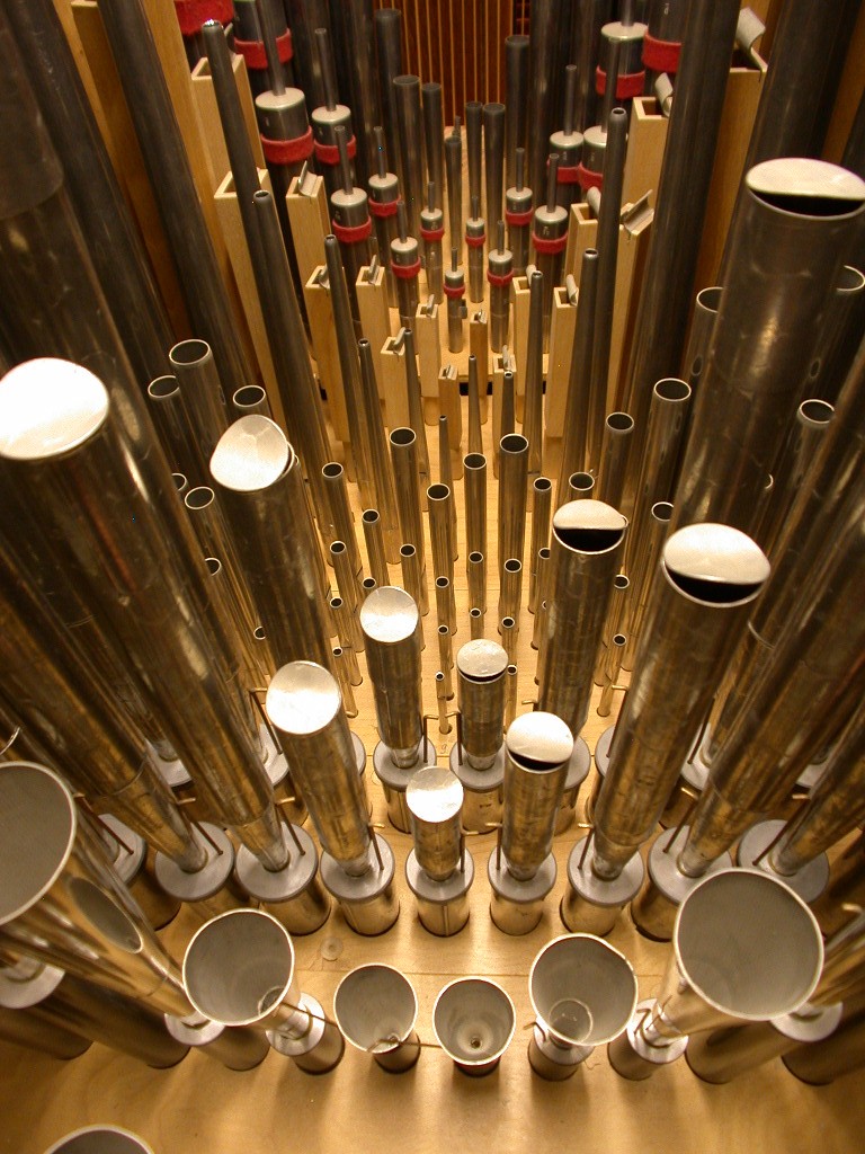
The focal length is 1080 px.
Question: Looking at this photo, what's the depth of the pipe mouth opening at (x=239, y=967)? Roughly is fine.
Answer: The pipe mouth opening at (x=239, y=967) sits 744 mm from the camera.

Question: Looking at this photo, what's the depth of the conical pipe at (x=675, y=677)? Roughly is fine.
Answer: The conical pipe at (x=675, y=677) sits 581 mm from the camera.

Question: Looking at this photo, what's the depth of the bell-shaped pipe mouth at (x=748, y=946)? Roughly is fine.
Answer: The bell-shaped pipe mouth at (x=748, y=946) sits 683 mm from the camera.

